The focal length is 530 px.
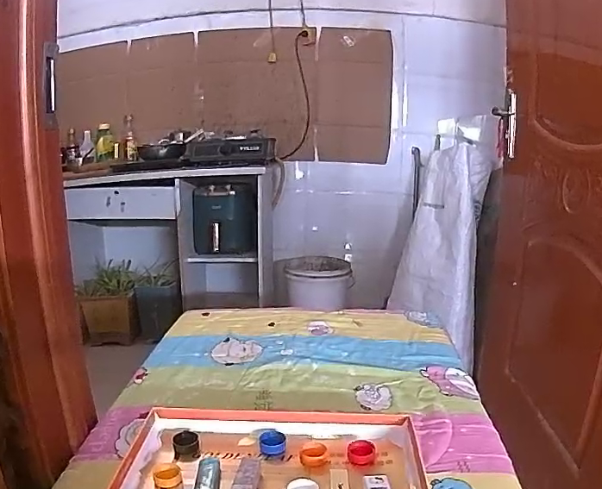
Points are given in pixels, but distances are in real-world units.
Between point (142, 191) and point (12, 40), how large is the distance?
1.596 metres

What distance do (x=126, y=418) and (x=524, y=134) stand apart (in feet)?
3.579

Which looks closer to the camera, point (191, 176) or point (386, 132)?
point (191, 176)

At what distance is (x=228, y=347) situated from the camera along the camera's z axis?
2.759ft

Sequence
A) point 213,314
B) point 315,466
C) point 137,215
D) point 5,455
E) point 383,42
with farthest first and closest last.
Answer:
point 383,42 > point 137,215 > point 213,314 > point 315,466 > point 5,455

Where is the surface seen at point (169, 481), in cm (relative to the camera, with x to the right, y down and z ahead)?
(-13.3, 22.9, 47.3)

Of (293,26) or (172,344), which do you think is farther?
(293,26)

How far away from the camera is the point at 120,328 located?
2.142m

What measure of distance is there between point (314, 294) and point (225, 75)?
1128 mm

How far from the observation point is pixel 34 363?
0.504 meters

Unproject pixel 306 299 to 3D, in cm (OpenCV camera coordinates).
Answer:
(2.3, 22.5, 214.6)

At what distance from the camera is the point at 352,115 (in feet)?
7.945

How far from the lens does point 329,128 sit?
2.433m

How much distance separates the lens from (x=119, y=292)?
2157mm

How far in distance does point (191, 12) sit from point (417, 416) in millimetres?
2313

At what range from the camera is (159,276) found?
88.16 inches

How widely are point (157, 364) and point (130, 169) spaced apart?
1.421 m

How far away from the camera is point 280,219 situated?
97.57 inches

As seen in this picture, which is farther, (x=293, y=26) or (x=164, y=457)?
(x=293, y=26)

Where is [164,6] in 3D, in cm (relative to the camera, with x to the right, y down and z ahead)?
(-63.8, -121.3, 236.7)

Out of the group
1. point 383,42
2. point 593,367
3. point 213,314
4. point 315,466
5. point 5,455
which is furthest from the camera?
point 383,42

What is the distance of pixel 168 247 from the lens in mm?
2309

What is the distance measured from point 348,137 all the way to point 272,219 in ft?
1.703
